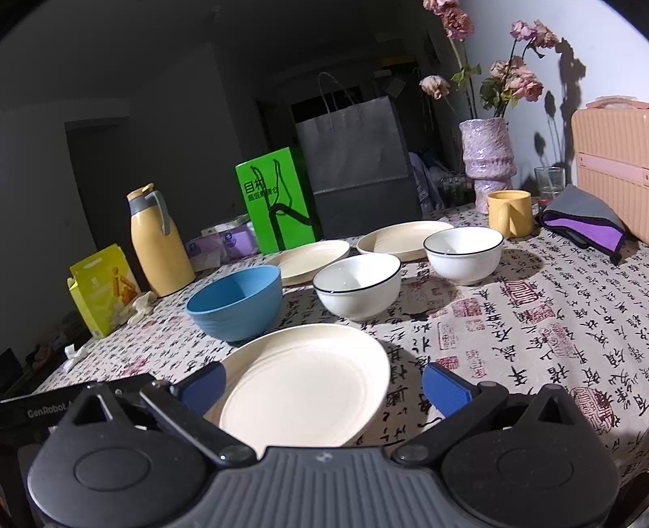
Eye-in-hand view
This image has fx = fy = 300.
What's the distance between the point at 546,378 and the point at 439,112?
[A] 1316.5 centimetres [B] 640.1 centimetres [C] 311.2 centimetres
C
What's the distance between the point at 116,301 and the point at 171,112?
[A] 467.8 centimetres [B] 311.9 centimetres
B
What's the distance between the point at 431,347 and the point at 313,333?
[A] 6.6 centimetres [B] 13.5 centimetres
B
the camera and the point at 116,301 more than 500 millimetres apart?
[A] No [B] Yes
B
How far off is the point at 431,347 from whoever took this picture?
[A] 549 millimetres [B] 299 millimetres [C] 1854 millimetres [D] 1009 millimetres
B
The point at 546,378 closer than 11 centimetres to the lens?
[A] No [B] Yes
A
